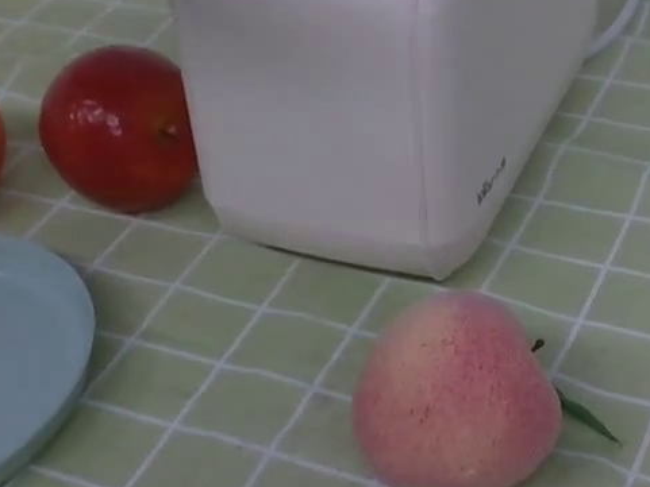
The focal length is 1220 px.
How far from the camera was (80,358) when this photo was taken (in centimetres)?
54.8

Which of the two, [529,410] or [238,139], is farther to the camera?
[238,139]

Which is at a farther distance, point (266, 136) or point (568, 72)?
point (568, 72)

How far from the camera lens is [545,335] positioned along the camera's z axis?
1.768 ft

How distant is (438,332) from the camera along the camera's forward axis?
0.443 m

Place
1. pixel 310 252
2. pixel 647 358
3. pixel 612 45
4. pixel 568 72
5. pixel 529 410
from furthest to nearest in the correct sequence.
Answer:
pixel 612 45
pixel 568 72
pixel 310 252
pixel 647 358
pixel 529 410

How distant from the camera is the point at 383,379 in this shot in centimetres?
44.8

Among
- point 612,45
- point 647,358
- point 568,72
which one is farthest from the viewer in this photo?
point 612,45

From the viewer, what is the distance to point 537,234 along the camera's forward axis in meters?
0.594

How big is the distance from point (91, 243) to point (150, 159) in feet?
0.188

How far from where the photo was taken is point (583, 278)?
56.5 centimetres

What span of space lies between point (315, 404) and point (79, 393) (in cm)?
10.2

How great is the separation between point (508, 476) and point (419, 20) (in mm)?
176

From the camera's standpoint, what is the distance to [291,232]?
1.861 feet

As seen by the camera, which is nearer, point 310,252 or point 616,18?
point 310,252

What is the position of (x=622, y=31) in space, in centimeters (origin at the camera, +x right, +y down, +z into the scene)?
(17.5, -12.5, 72.4)

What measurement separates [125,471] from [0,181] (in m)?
0.239

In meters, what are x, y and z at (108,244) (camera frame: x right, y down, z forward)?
(-0.109, 0.001, 0.633)

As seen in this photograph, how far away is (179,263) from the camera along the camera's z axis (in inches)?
24.15

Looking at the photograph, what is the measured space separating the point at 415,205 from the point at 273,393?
0.337 feet

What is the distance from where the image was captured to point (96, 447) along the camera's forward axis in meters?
0.524

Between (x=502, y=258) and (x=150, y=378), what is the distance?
17.4cm

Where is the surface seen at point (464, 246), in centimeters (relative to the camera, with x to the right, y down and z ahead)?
(6.2, 0.1, 54.6)
